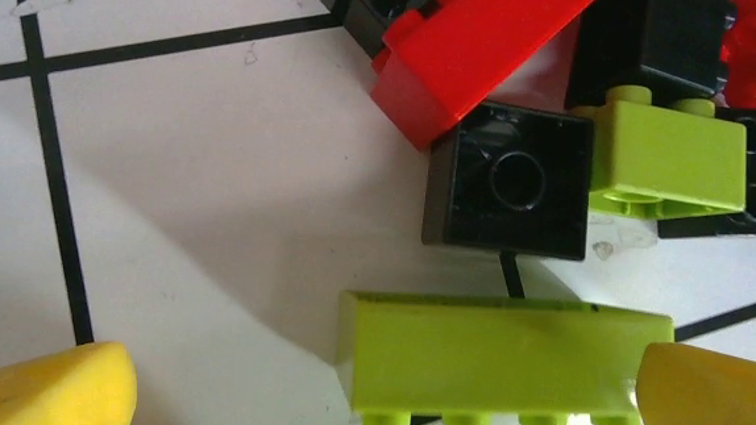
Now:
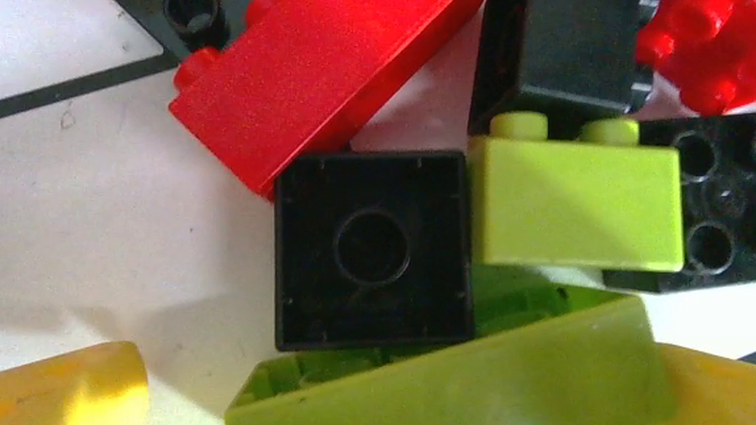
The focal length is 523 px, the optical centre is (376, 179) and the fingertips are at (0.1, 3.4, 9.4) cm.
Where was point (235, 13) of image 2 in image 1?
out of view
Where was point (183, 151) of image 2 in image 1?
[341, 95]
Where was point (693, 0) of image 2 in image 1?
out of view
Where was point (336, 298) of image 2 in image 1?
[487, 214]
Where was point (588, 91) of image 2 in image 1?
[686, 76]
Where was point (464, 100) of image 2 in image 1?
[562, 81]
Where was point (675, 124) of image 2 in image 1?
[732, 111]
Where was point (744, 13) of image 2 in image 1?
out of view
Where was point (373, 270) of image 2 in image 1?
[516, 197]
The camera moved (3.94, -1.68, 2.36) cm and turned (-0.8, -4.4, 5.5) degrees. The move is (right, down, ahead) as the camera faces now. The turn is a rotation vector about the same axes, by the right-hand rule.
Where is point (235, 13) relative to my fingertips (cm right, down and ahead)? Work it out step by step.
Match in image 1: out of view, so can't triangulate
Depth ≈ 9.2 cm
Right of the camera = (x − centre x) × depth / focal length = (235 − 376) × 9.2 / 523 = -2.5 cm
Down from the camera = (y − centre y) × depth / focal length = (13 − 179) × 9.2 / 523 = -2.9 cm
Offset = (right, down, depth) − fingertips = (-2.5, -2.9, 9.2) − (0.1, 3.4, 9.4) = (-2.6, -6.3, -0.2) cm
If I closed now, would that point be between the fingertips? no
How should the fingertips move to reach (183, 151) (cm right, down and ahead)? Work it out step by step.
Match in image 1: (341, 95)
Lens distortion: small
With the camera's turn undone = (341, 95) rotated by (0.8, 4.4, -5.5) degrees = (373, 90)
Disparity in x = 373 − 183 = 190 px
Pixels from centre = 373 − 376 = -3 px
Depth = (focal length × move right − pixels from centre × move ahead) / disparity = (523 × 3.94 − (-3) × 2.36) / 190 = (2060.62 − (-7.08)) / 190 = 2067.7 / 190 = 10.9 cm
Right of the camera = (x − centre x) × depth / focal length = (183 − 376) × 10.9 / 523 = -4.0 cm
Down from the camera = (y − centre y) × depth / focal length = (151 − 179) × 10.9 / 523 = -0.6 cm
Offset = (right, down, depth) − fingertips = (-4.0, -0.6, 10.9) − (0.1, 3.4, 9.4) = (-4.1, -4.0, 1.5) cm
If I closed now, would that point be between the fingertips? no
